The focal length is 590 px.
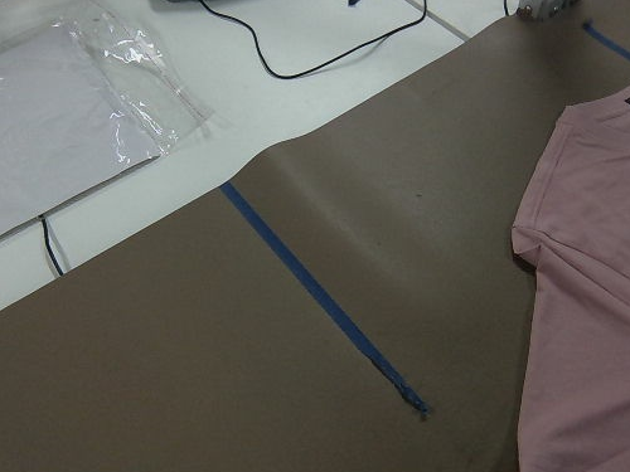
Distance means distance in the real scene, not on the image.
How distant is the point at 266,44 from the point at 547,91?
383mm

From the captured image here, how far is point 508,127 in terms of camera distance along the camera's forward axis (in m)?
0.524

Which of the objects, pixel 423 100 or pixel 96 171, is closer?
pixel 423 100

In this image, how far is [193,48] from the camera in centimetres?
78.0

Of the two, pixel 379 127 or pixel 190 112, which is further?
pixel 190 112

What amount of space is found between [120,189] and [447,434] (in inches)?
17.33

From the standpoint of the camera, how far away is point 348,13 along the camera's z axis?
0.806 m

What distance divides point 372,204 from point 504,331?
0.146 m

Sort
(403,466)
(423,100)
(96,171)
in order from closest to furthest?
(403,466)
(423,100)
(96,171)

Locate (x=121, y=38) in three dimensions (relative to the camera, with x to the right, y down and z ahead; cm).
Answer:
(-26.3, -26.9, 79.9)

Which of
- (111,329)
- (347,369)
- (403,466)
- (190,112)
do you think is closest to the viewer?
(403,466)

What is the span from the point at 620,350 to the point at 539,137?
0.664 ft

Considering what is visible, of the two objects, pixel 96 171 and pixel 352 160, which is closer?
pixel 352 160

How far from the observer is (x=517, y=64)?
0.571 metres

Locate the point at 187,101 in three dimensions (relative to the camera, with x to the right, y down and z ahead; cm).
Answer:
(-15.7, -16.6, 72.1)

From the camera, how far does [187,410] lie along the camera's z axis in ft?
1.296

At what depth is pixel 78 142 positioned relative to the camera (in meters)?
0.685

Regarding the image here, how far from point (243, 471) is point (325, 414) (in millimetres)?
62

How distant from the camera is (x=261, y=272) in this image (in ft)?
1.487

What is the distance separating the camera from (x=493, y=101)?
544 mm

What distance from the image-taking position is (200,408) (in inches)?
15.58

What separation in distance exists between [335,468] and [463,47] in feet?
1.398

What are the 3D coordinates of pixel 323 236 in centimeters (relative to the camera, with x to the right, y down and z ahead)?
(0.7, 0.0, 46.9)
